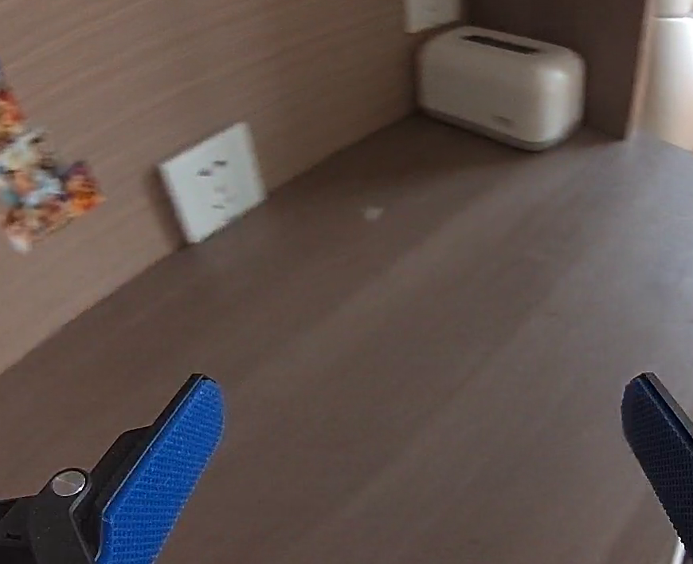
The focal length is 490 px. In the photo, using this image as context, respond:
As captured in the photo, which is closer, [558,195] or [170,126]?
[170,126]

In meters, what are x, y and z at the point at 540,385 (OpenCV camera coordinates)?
(0.117, 0.065, 0.280)

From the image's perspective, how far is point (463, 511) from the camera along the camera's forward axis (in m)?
0.23

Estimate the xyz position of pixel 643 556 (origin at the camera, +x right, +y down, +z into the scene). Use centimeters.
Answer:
(14.6, 14.7, 19.1)

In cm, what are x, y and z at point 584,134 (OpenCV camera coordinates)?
(25.9, -16.1, 47.7)

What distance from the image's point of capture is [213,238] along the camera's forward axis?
435 mm

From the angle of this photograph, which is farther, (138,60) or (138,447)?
(138,60)

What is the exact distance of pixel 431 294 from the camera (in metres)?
0.35

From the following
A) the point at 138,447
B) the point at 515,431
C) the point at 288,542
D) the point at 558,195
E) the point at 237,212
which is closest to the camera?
the point at 138,447

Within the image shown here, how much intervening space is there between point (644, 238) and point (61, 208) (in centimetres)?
47.4

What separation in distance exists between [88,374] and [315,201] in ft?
0.83

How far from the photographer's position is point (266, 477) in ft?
0.88

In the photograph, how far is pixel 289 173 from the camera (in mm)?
481

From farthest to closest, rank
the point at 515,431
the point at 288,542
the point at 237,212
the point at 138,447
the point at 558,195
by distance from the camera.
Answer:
the point at 237,212, the point at 558,195, the point at 515,431, the point at 288,542, the point at 138,447

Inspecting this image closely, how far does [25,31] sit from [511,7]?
49.1 cm

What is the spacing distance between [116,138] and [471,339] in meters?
0.30

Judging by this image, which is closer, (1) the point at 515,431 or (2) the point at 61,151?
(1) the point at 515,431

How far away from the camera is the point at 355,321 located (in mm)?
342

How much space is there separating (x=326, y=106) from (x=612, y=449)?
394mm

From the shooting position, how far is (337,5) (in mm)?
411

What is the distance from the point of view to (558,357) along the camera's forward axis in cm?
29.1

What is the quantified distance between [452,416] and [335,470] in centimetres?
7.5

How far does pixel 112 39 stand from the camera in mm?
301
